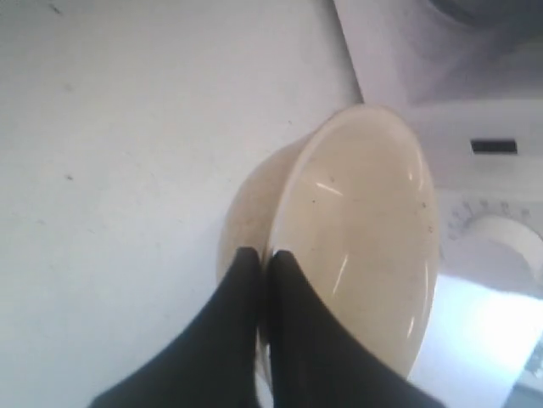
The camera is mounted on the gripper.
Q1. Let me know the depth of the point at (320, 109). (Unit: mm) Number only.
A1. 286

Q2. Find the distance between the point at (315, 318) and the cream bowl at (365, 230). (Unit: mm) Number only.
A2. 120

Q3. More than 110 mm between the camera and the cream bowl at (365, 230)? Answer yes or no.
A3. Yes

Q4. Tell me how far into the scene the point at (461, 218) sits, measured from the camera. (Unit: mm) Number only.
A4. 237

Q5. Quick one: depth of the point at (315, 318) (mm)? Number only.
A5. 85

